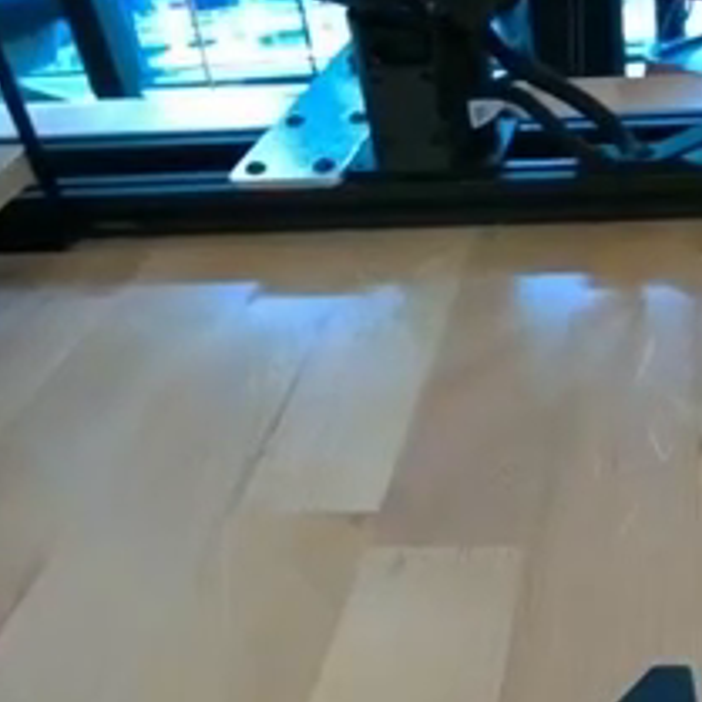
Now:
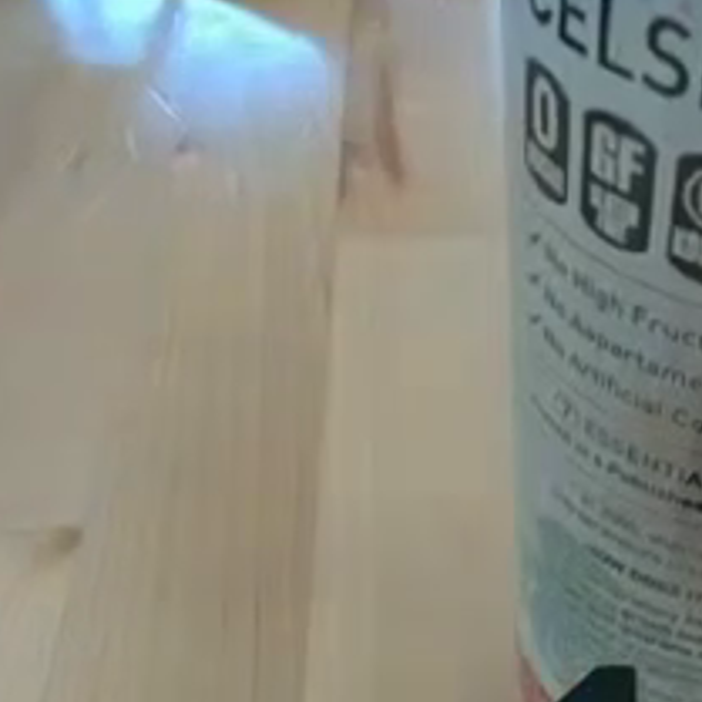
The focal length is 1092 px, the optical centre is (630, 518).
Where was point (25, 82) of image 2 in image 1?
[553, 380]
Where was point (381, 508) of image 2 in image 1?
out of view
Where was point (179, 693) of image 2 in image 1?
out of view
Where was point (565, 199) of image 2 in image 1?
moved
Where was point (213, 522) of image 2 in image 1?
out of view
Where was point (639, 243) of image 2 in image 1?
moved
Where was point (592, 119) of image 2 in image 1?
moved
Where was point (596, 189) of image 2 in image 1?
moved
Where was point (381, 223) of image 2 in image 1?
out of view
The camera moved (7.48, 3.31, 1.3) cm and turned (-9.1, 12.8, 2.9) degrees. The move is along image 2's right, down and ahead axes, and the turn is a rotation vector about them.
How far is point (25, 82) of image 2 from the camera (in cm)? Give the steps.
In image 1: (553, 380)
Lens distortion: too large to triangulate
Depth ≈ 32.8 cm
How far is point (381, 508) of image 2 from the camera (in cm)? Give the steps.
In image 1: out of view, so can't triangulate
Depth ≈ 22.9 cm
